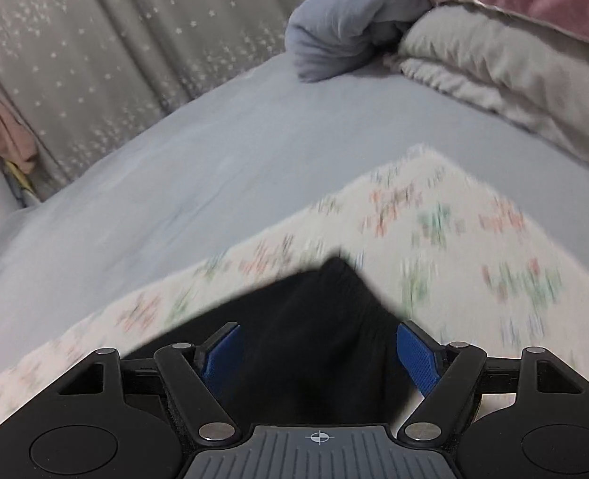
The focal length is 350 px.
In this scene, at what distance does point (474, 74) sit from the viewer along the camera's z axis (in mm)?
311

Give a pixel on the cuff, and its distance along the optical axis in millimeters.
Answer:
(366, 312), 199 millimeters

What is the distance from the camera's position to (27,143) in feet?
5.289

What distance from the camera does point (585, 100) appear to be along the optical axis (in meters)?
0.174

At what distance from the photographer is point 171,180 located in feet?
1.796

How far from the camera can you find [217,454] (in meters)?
0.051

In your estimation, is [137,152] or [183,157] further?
[137,152]

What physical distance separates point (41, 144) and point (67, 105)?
1.033ft

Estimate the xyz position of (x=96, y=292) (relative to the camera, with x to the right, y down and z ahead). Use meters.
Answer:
(-0.253, 0.066, 0.397)

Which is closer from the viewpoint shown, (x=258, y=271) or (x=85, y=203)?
(x=258, y=271)

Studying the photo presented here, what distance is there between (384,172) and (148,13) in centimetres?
179.8

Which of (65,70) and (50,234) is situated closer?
(50,234)

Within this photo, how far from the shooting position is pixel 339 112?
18.24 inches

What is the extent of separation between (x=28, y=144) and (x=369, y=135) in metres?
2.143

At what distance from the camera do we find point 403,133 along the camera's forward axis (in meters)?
0.355

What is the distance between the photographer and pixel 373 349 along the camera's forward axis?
0.176 m

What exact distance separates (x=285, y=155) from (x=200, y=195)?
0.126 metres

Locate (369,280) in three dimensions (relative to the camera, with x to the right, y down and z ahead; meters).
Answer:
(0.051, 0.028, 0.236)
